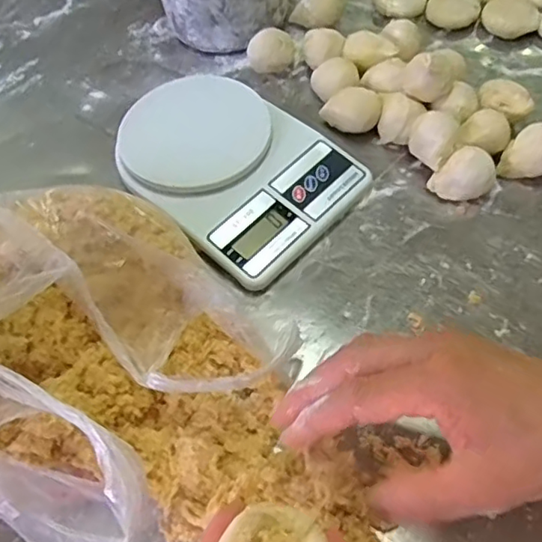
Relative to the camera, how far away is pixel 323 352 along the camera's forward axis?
421 millimetres

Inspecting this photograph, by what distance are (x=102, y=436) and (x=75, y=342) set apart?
114 mm

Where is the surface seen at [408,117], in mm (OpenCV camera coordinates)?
(122, -136, 499)

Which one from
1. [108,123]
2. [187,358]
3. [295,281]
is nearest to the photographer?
[187,358]

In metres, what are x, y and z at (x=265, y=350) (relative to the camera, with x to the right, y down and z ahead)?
(-0.004, 0.055, 0.388)

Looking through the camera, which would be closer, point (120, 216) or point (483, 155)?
point (120, 216)

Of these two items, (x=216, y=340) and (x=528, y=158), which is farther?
(x=528, y=158)

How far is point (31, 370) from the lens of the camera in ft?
1.234

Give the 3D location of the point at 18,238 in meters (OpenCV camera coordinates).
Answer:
(-0.167, -0.021, 0.372)

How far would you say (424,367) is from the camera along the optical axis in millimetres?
269

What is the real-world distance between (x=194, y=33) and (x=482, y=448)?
500 millimetres

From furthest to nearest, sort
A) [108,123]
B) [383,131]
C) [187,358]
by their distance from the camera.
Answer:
1. [108,123]
2. [383,131]
3. [187,358]

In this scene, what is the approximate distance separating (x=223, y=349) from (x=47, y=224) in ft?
0.486

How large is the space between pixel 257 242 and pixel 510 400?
24.7 centimetres

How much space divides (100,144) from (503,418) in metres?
0.449

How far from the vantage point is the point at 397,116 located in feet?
1.656

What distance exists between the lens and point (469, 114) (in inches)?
19.74

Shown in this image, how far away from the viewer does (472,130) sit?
49.4 cm

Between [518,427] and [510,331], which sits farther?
[510,331]

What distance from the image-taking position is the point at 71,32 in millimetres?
650

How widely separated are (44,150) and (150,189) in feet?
0.498

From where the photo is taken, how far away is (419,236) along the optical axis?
1.547 ft

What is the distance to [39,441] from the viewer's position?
331 millimetres
